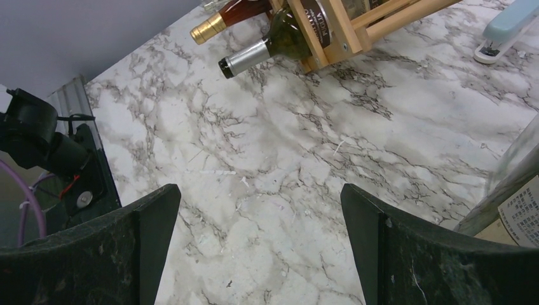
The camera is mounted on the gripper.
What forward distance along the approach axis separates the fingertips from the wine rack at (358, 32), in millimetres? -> The wine rack at (358, 32): 135 millimetres.
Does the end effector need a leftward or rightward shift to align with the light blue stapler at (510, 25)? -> Should be right.
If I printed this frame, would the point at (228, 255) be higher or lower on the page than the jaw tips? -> The point at (228, 255) is lower in the frame.
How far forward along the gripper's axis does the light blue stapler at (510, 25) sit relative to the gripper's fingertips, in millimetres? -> About 239 millimetres along the axis.
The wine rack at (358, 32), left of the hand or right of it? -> From what I can see, right.
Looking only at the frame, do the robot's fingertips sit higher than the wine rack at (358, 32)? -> No.
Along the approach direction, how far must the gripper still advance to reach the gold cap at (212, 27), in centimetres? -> 39.3 centimetres more.
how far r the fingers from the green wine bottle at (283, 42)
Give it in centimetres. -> 27.4 centimetres from the fingertips.
